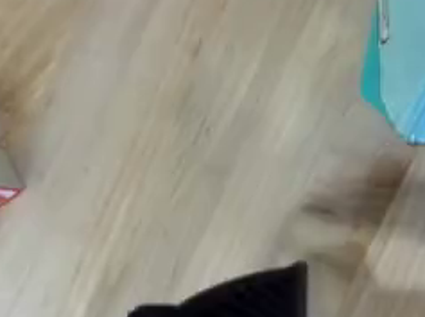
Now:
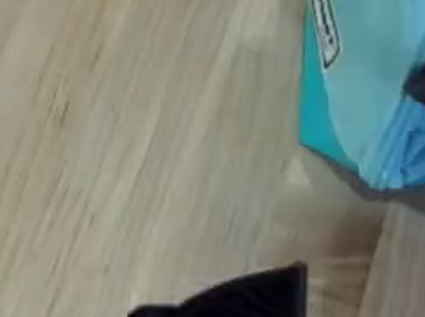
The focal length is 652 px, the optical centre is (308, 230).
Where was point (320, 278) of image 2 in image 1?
[354, 203]
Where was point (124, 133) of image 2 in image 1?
[236, 68]
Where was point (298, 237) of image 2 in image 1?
[345, 166]
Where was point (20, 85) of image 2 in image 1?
[170, 21]
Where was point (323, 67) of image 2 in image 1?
[380, 43]
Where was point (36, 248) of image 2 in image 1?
[170, 145]
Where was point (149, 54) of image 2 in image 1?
[262, 6]
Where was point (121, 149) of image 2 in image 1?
[232, 80]
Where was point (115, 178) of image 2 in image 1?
[226, 102]
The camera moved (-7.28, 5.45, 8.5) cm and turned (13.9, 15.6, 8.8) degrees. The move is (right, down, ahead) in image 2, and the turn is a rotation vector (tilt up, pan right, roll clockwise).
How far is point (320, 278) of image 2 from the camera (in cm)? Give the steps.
Same point in image 1: (354, 203)
Lens distortion: small
With the camera's turn undone = (354, 203) rotated by (-13.9, -15.6, -8.8) degrees = (181, 371)
Shift in x = 181 - 320 = -139 px
Pixels from centre = 181 - 308 = -127 px
Depth = (focal length * move right - pixels from centre * move ahead) / shift = (652 * (-7.28) - (-127) * 8.5) / (-139) = (-4746.56 - (-1079.5)) / (-139) = -3667.06 / (-139) = 26.4 cm
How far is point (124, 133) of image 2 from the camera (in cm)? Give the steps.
Same point in image 1: (236, 68)
Lens distortion: small
With the camera's turn undone = (236, 68) rotated by (-13.9, -15.6, -8.8) degrees = (37, 251)
Shift in y = 251 - 133 = 118 px
Pixels from centre = 251 - 230 = 21 px
Depth = (focal length * move down - pixels from centre * move ahead) / shift = (652 * 5.45 - 21 * 8.5) / 118 = (3553.4 - 178.5) / 118 = 3374.9 / 118 = 28.6 cm
